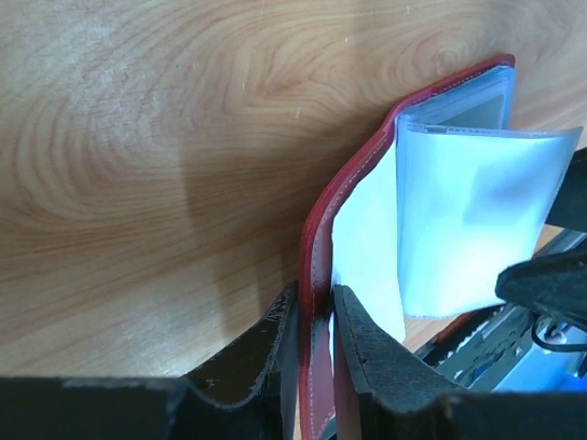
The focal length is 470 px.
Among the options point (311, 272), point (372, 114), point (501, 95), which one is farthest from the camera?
point (501, 95)

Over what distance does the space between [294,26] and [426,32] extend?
0.198ft

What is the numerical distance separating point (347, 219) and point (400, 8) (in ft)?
0.233

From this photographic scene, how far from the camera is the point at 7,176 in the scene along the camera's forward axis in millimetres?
96

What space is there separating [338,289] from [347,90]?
0.207 ft

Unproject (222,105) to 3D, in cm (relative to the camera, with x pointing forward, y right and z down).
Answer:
(12.2, -1.8, -2.9)

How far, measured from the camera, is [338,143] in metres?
0.155

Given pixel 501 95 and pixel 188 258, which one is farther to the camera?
pixel 501 95

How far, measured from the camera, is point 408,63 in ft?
0.533

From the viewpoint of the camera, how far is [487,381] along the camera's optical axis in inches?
15.50

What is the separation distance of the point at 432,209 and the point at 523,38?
3.92 inches

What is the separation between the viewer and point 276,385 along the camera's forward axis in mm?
75

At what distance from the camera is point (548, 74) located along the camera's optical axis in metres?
0.242

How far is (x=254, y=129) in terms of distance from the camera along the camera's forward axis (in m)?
0.131

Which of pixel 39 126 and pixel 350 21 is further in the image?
pixel 350 21

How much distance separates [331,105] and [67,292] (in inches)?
3.58

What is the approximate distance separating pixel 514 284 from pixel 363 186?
0.059m

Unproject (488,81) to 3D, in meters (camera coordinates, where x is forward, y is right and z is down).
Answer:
(0.184, 0.078, -0.056)

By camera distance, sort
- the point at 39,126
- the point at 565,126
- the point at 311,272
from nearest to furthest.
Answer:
the point at 39,126
the point at 311,272
the point at 565,126

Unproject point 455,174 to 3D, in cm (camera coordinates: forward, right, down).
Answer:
(16.8, 5.9, -1.7)

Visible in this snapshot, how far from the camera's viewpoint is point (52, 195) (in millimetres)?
103

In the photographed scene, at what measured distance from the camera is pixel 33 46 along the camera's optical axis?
0.091 metres

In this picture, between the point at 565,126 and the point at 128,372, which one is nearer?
the point at 128,372
